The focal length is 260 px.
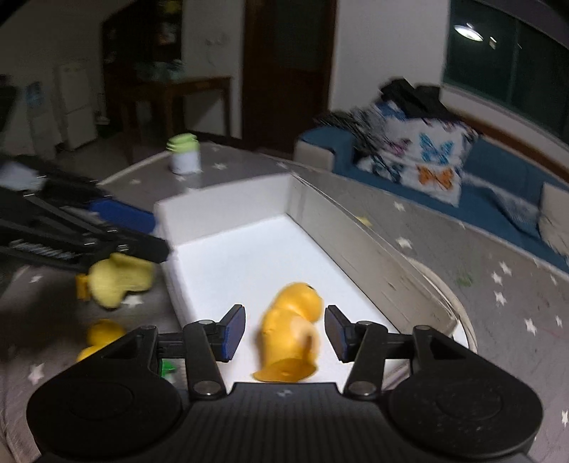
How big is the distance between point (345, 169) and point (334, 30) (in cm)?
117.0

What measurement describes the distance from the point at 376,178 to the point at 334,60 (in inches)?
41.22

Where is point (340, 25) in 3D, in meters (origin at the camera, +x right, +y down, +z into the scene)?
(0.402, -1.611, 1.387)

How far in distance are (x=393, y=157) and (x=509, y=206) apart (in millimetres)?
865

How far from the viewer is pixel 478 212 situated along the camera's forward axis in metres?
1.175

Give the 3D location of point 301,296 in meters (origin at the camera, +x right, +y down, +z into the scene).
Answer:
(0.014, 0.043, 0.225)

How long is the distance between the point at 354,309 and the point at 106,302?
10.70 inches

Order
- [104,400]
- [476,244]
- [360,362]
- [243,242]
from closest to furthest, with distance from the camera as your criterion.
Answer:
[104,400] → [360,362] → [243,242] → [476,244]

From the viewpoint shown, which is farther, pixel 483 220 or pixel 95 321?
pixel 483 220

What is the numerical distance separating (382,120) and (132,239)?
4.921 feet

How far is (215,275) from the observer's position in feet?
0.979

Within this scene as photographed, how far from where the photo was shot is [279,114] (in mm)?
2215

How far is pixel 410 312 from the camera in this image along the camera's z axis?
224mm

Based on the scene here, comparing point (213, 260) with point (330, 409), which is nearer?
point (330, 409)

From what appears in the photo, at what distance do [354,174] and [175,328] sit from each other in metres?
1.296

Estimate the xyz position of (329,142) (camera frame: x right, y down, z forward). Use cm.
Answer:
(21.5, -50.0, 119.8)

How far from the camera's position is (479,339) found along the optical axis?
9.45 inches

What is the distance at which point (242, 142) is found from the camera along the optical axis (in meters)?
2.421

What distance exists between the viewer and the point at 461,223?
1.445 ft

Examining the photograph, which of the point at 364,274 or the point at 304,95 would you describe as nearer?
the point at 364,274

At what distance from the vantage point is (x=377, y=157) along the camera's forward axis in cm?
136.9

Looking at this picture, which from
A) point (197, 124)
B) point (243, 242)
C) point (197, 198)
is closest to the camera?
point (197, 198)

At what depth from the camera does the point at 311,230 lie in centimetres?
35.3
